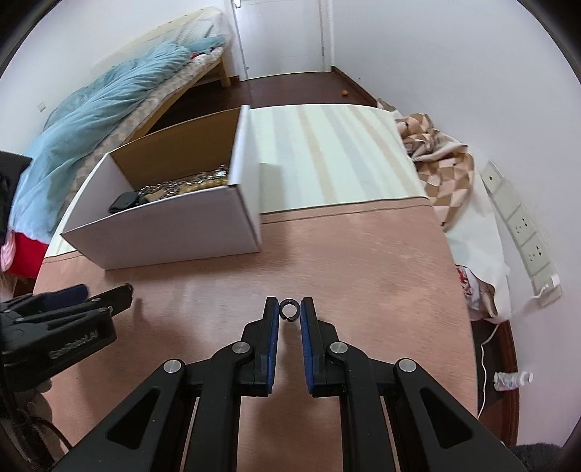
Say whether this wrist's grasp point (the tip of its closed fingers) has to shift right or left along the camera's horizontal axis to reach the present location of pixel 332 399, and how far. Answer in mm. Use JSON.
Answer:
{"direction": "right", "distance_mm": 25}

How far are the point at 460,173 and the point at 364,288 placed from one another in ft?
1.88

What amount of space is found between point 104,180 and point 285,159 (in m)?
0.21

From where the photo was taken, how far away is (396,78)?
800mm

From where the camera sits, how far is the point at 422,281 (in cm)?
14.6

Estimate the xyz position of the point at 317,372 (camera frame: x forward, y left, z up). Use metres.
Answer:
(0.065, -0.009, -0.041)

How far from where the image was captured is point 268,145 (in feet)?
0.83

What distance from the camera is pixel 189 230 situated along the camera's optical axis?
140mm

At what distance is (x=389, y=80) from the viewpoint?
2.848ft

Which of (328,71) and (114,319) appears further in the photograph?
(328,71)

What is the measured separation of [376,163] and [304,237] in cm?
12.5

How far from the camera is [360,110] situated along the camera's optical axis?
11.67 inches

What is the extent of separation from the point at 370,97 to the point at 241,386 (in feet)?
5.29

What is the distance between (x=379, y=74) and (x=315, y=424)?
1.50 meters

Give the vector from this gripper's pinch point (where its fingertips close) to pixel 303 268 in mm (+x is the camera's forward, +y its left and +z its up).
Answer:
(33, -9, 21)

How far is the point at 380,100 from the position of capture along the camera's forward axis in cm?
77.3

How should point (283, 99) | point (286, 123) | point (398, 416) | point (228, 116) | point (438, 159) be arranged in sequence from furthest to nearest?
point (283, 99)
point (438, 159)
point (286, 123)
point (228, 116)
point (398, 416)

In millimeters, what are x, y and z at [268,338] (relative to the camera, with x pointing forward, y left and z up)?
(81, 8, -35)

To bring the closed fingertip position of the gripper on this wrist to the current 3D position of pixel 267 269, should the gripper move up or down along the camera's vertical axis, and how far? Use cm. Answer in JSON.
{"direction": "up", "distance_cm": 2.0}

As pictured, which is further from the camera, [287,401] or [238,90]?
[238,90]

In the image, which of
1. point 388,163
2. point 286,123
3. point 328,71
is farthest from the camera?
point 328,71

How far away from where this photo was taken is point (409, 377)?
0.180 feet

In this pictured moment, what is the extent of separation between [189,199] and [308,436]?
0.16m

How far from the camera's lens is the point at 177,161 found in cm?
21.3

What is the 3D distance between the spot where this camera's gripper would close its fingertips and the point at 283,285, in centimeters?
2.9

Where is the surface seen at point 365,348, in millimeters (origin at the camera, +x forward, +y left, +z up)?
(127, -49, -65)
